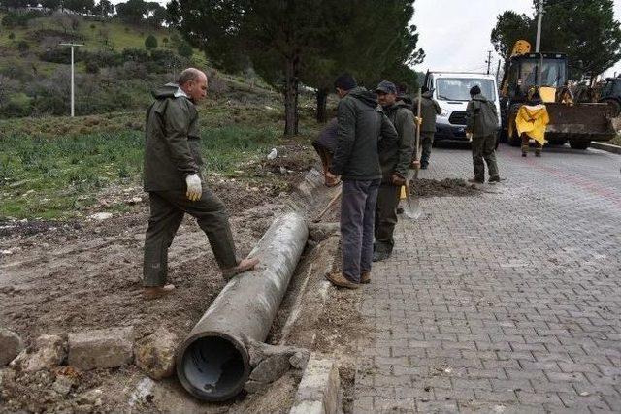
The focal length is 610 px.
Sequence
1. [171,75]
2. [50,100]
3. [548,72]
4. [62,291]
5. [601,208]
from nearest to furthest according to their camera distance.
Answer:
1. [62,291]
2. [601,208]
3. [548,72]
4. [50,100]
5. [171,75]

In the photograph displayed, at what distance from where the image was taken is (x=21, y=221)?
7.45 metres

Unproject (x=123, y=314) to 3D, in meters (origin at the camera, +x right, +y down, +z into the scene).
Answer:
(-1.44, 0.83, 4.67)

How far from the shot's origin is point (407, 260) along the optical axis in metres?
6.40

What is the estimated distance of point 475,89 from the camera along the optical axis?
35.3 ft

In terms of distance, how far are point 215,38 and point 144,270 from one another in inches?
521

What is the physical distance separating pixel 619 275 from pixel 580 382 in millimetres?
2559

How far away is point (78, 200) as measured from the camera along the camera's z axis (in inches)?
327

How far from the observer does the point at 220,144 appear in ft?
48.9

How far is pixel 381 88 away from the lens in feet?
19.9

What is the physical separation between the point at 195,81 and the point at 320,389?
263 cm

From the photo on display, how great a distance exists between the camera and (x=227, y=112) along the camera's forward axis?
29500 mm

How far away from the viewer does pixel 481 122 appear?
10.7 metres

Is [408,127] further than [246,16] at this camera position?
No

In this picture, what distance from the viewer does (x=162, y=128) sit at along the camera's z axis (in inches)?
182

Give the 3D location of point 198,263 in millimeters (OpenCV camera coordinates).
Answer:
(-1112, 559, 6020)

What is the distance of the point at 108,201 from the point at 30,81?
147 ft

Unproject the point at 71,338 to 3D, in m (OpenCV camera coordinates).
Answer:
(-1.54, 0.85, 3.90)

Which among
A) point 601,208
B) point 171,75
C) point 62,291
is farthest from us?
point 171,75

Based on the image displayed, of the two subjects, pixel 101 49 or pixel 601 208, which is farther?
pixel 101 49

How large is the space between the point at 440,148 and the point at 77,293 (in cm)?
1496

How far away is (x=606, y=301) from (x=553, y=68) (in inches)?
660

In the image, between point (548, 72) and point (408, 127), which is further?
point (548, 72)
